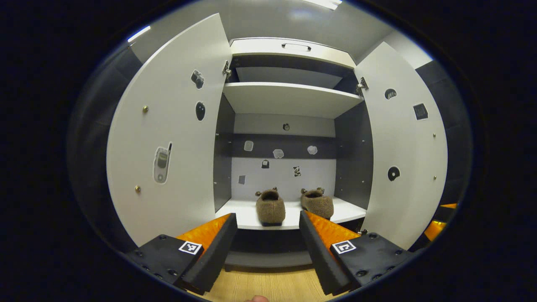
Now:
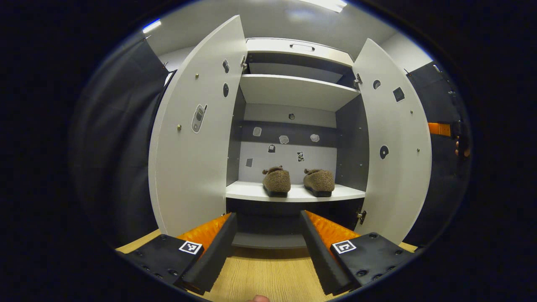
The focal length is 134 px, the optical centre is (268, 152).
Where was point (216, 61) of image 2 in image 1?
[181, 74]
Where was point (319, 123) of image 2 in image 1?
[317, 133]
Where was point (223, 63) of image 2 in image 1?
[193, 77]
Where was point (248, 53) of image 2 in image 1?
[233, 56]
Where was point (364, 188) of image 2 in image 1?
[365, 206]
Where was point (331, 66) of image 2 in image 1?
[329, 68]
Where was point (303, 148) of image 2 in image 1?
[299, 162]
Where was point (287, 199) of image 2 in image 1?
[281, 227]
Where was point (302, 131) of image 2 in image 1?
[298, 142]
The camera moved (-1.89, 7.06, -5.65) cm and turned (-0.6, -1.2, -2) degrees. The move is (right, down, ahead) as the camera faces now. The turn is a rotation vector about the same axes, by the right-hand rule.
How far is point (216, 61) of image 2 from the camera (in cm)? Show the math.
In image 1: (181, 74)
Lens distortion: too large to triangulate
Depth ≈ 19.8 cm
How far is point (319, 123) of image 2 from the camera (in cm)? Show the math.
In image 1: (317, 133)
Lens distortion: too large to triangulate
Depth ≈ 64.1 cm
